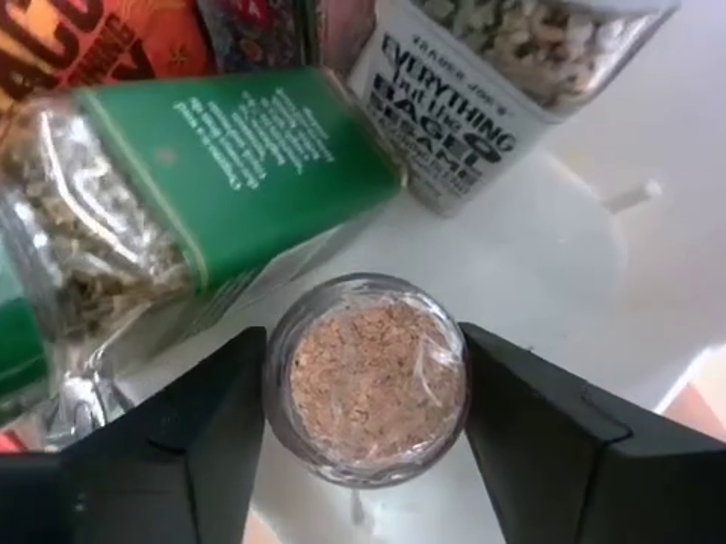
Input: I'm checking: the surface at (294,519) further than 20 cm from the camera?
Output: No
